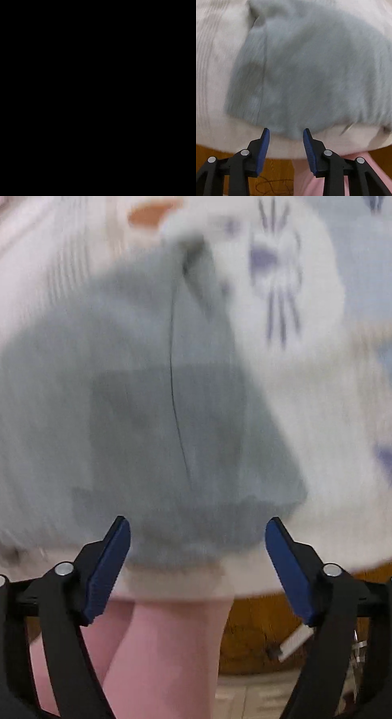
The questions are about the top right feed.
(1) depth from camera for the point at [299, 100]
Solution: ~16.0cm
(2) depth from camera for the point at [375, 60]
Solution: ~15.6cm
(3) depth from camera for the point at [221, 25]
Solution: ~13.2cm
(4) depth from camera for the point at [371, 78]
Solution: ~16.2cm
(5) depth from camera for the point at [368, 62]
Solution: ~15.8cm
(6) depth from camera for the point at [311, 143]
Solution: ~10.2cm
